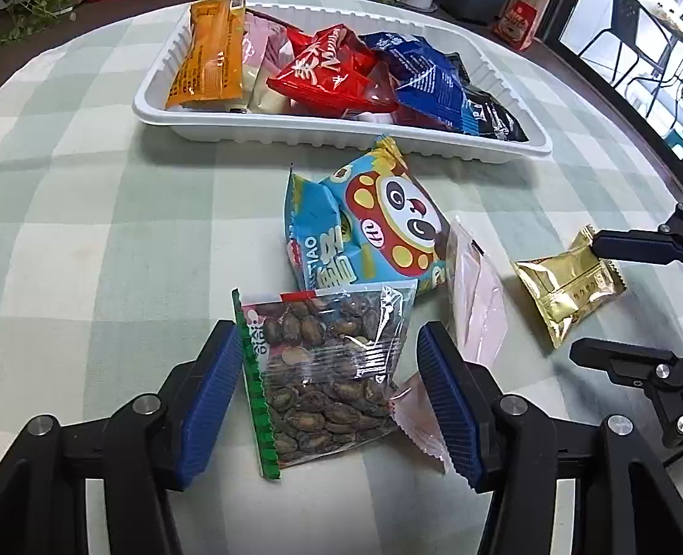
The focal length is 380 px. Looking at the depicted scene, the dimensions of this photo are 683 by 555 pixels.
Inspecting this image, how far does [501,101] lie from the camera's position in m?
0.273

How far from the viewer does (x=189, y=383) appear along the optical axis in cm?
9.1

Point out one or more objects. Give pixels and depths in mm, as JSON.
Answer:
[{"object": "tray", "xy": [341, 140], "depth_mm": 204}]

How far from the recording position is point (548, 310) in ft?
0.580

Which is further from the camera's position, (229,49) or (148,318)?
(229,49)

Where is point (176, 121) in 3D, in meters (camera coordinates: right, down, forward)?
(-0.084, -0.078, 0.170)

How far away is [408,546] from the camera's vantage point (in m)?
0.121

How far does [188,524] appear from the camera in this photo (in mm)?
107

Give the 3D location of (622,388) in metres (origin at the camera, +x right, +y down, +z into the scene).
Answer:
(0.164, 0.071, 0.174)

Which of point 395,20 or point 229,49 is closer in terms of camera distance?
point 229,49

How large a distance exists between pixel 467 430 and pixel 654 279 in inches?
10.54

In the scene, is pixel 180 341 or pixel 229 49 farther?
pixel 229 49

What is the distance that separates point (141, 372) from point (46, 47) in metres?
1.667

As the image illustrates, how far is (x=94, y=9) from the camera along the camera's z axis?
1.179m

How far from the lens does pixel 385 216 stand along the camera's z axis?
0.163 m

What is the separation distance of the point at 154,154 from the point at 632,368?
276 mm

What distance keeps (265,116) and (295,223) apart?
68 mm

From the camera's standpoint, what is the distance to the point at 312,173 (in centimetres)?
20.9
